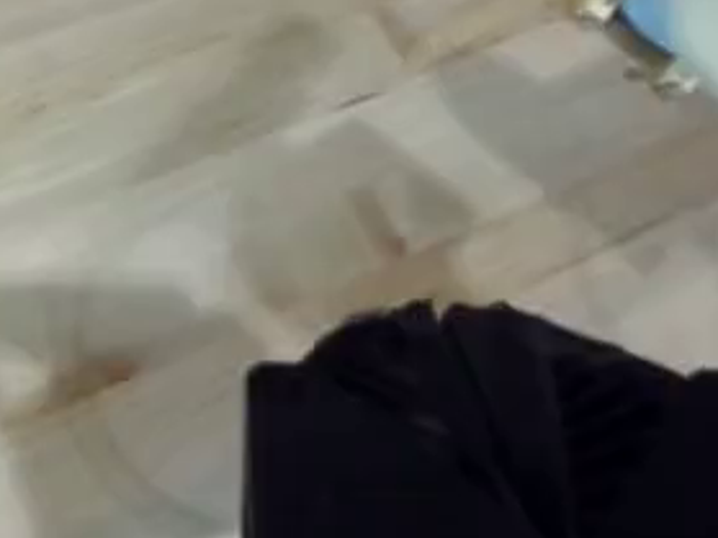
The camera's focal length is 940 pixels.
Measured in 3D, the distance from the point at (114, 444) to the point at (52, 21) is 22.0 centimetres.
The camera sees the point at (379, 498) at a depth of 14.2 centimetres.
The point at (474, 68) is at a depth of 55.8 centimetres.
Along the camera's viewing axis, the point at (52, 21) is 47.0 centimetres out.
